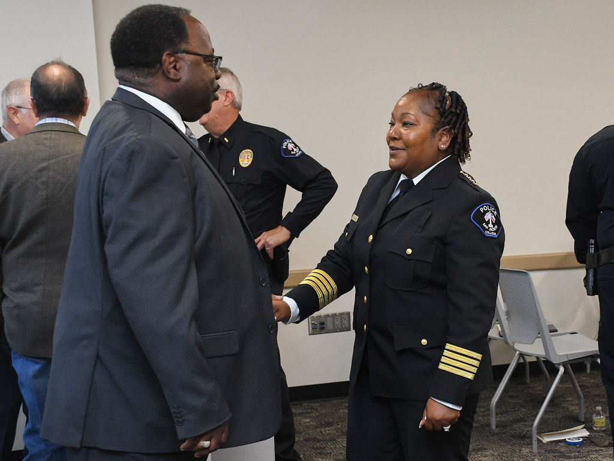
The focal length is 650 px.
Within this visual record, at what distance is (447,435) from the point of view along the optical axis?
192cm

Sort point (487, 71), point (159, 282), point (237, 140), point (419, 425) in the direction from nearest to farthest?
1. point (159, 282)
2. point (419, 425)
3. point (237, 140)
4. point (487, 71)

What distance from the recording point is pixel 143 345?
4.33 ft

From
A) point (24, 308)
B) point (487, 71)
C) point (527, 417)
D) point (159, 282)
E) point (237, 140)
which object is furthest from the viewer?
point (487, 71)

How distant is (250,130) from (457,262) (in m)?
1.81

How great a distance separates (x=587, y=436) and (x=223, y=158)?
2.51 meters

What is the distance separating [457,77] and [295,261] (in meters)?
1.77

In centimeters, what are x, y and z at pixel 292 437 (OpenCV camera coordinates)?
(-7, 100, 313)

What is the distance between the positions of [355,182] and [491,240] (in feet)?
8.65

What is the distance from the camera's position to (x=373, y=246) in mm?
2025

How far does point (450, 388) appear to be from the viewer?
181 centimetres

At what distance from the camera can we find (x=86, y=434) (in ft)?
4.55

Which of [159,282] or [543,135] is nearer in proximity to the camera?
[159,282]

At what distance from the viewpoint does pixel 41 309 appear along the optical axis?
2350 millimetres

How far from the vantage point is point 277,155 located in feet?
11.1

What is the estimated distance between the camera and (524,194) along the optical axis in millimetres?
4828

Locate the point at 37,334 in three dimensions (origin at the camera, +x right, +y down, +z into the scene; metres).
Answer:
(-0.98, 0.38, 2.36)

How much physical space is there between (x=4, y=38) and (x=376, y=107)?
2359 millimetres

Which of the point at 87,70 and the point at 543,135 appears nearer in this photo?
the point at 87,70

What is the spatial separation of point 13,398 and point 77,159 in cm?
117

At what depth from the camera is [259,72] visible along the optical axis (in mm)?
4273

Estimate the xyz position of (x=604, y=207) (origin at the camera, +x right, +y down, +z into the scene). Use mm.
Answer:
(1273, -98, 2773)

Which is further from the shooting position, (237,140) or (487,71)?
(487,71)
